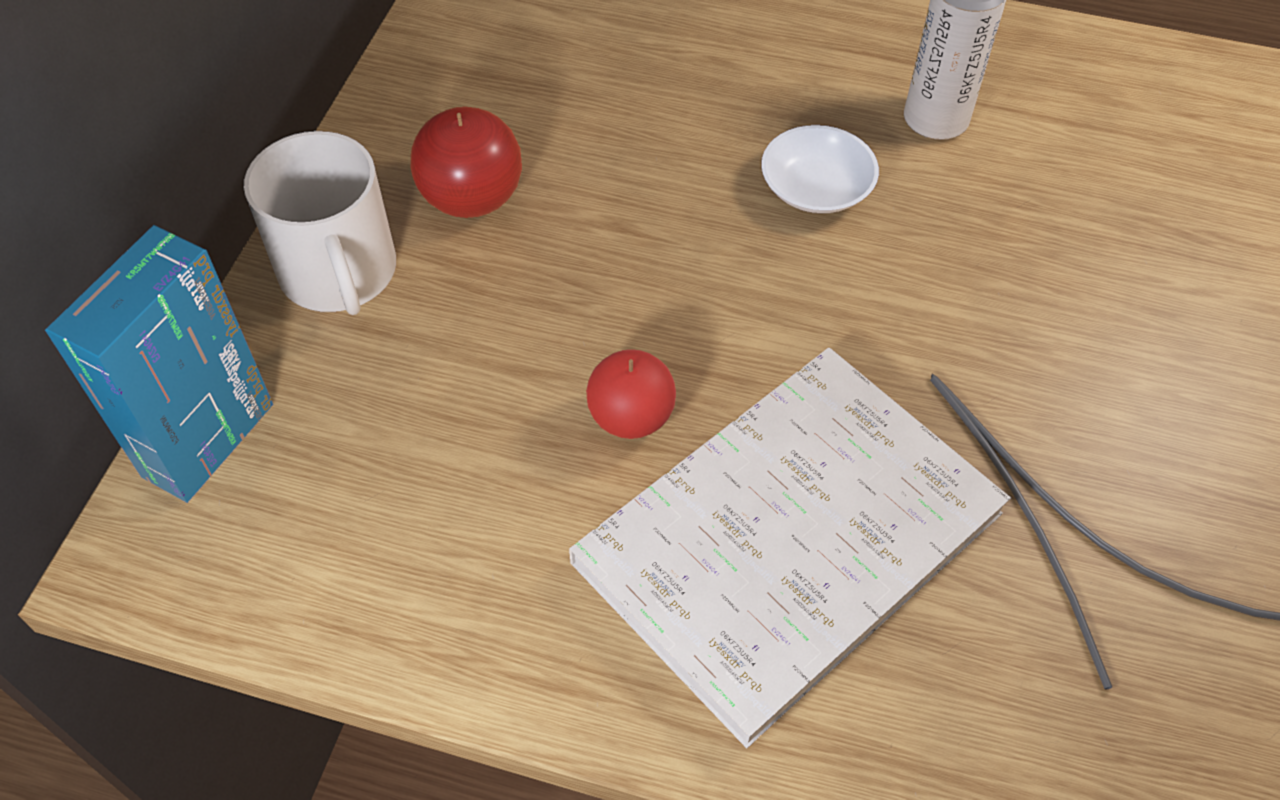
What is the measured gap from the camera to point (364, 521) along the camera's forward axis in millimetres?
808

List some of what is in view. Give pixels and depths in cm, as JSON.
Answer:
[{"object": "bowl", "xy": [820, 168], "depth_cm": 97.8}, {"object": "book", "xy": [787, 541], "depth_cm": 77.6}]

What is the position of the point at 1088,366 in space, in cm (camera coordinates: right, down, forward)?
(31.5, -2.4, 87.7)

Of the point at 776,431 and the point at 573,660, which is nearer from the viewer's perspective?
the point at 573,660

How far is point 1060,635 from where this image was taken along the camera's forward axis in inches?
30.09

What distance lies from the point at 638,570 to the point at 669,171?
0.358m

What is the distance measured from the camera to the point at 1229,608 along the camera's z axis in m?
0.772

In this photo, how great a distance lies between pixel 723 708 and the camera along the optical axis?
2.351 ft

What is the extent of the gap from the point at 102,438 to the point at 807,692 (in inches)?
21.80

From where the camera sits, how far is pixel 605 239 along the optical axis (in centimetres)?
94.2

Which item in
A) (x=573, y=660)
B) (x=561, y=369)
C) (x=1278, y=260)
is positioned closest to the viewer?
(x=573, y=660)

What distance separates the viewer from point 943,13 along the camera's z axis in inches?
35.64

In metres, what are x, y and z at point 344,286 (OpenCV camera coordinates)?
(-0.197, -0.076, 0.834)

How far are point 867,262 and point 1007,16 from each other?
0.317 m

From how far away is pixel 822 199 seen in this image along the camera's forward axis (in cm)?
96.0

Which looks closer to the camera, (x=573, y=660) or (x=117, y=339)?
(x=117, y=339)

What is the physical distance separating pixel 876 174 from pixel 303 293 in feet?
1.427

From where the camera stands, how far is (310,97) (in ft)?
3.687
